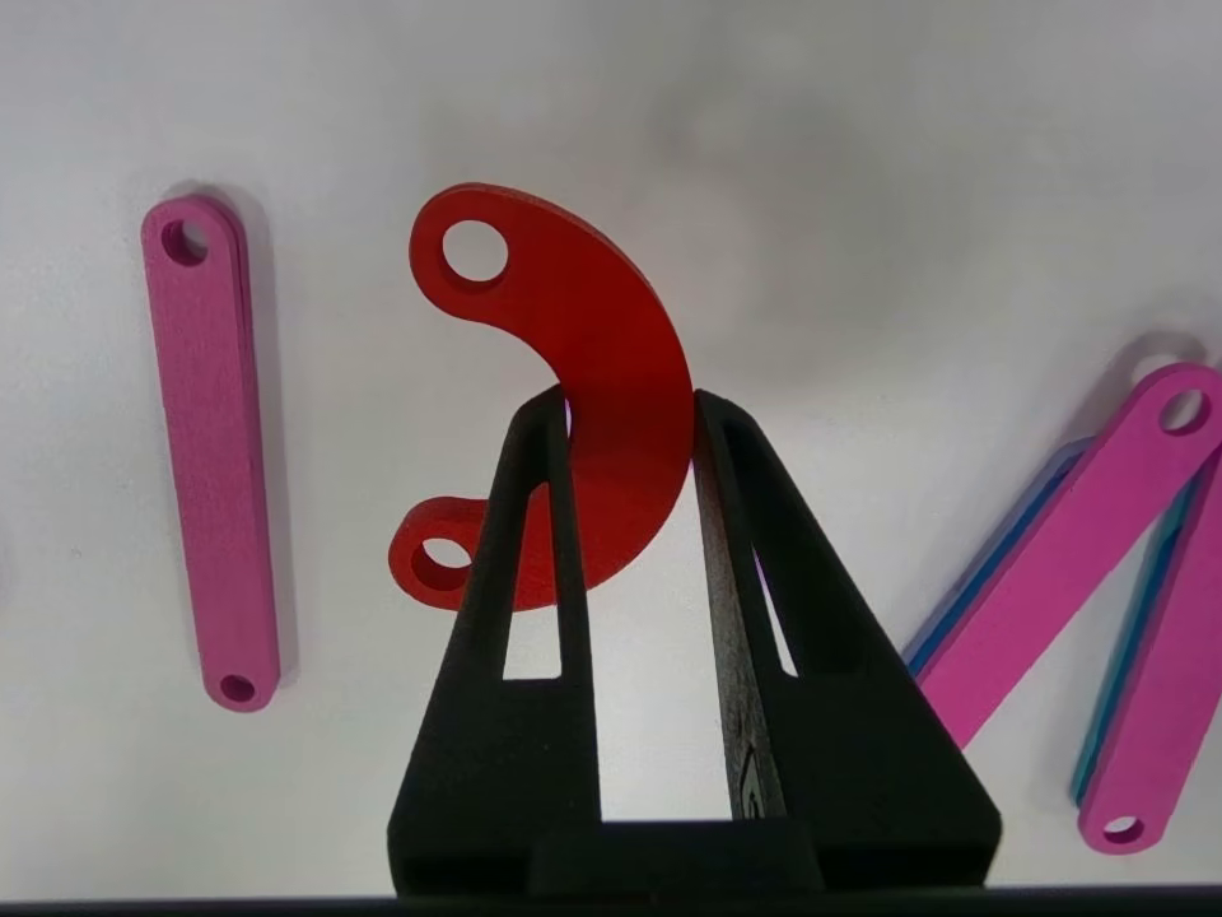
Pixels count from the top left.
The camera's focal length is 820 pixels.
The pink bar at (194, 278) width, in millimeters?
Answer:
Around 20 millimeters
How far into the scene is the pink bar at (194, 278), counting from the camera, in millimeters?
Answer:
Around 163 millimeters
